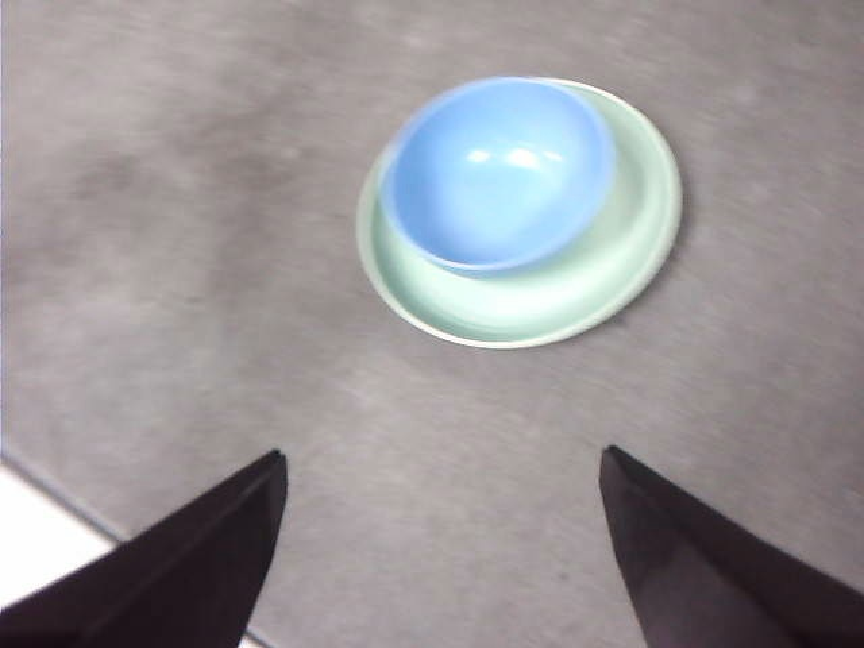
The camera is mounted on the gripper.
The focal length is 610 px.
camera depth of the blue bowl at [500, 172]: 43 centimetres
width of the blue bowl at [500, 172]: 13 centimetres
the green plate at [547, 303] distance to camera: 38 centimetres
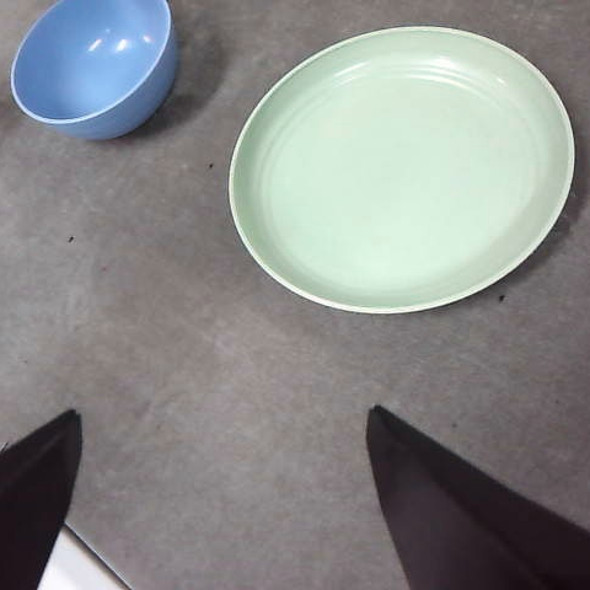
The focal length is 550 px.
camera depth of the green plate at [403, 166]: 36 centimetres
width of the green plate at [403, 166]: 20 centimetres
the blue bowl at [95, 62] distance to camera: 48 centimetres
